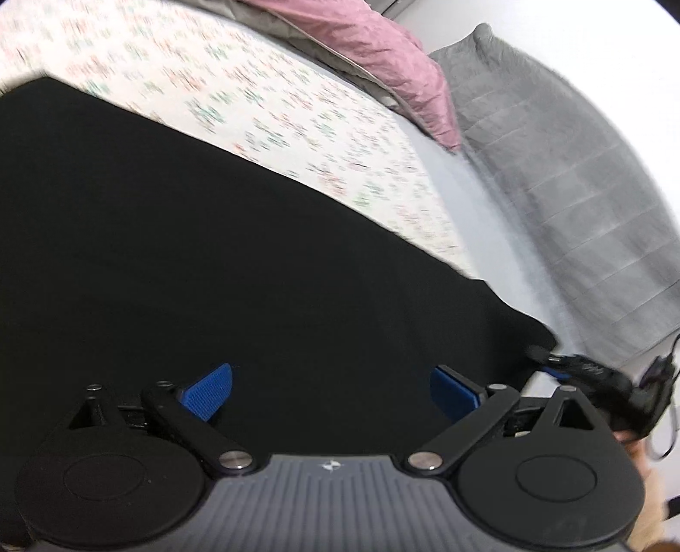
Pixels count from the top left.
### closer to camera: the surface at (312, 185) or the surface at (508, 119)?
The surface at (312, 185).

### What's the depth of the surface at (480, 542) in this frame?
~0.034 meters.

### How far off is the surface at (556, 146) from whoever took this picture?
~0.847 meters.

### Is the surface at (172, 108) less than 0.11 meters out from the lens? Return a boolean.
False

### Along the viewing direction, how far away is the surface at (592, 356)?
~0.755 meters.

